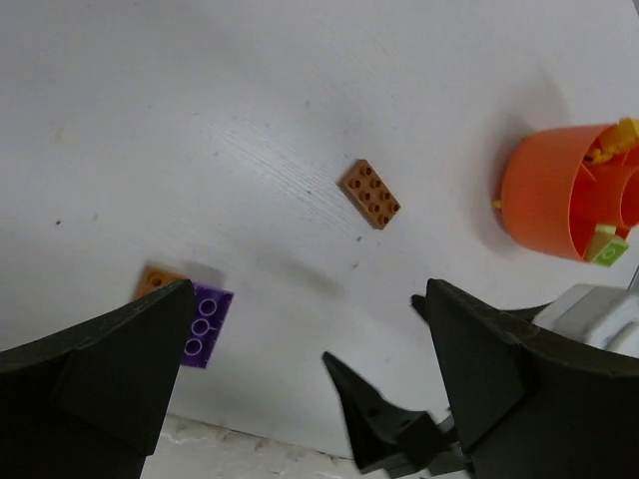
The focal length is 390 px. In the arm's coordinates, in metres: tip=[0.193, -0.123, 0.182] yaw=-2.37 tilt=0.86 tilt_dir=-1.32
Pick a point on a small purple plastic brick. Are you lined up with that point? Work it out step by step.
Small purple plastic brick: at (212, 299)
Where the gripper would land if lowered straight down: (200, 233)
Error right in the image ≈ 0.001 m
Error up in the image ≈ -0.048 m
Image right, in the arm's axes = (cos(yaw), sin(yaw)) = (cos(-2.37), sin(-2.37)) = (-0.717, -0.697)
Image up, in the arm's axes = (-sin(yaw), cos(yaw)) = (0.697, -0.717)
Move = error right · image right + error up · image up = 0.001 · (-0.717, -0.697) + (-0.048) · (0.697, -0.717) = (-0.034, 0.034) m
New position = tip + move = (0.193, -0.123) + (-0.034, 0.034) = (0.159, -0.089) m
Distance to move = √((-0.034)² + 0.034²) = 0.048 m
Lined up (within 0.02 m)? 0.048 ≥ 0.02, so no
